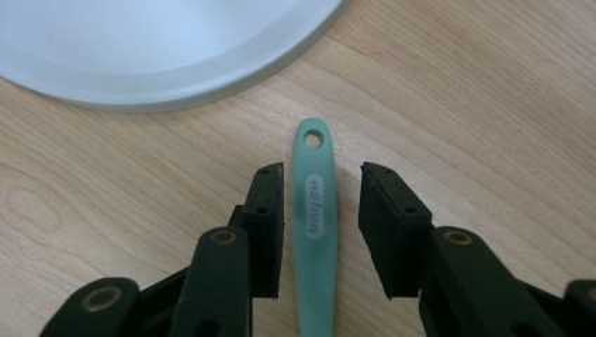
- camera depth of point column 537, row 44: 12.7 cm
- point column 196, row 124 camera depth: 12.6 cm
- d(point column 222, row 253, point column 416, row 270): 4.8 cm
- point column 239, row 247/point column 305, row 110 closer to camera: point column 239, row 247
- distance from point column 239, row 247 to point column 537, row 44: 14.6 cm
- closer one (point column 42, row 155, point column 222, row 253): point column 222, row 253
- point column 416, row 270 observed depth: 7.6 cm
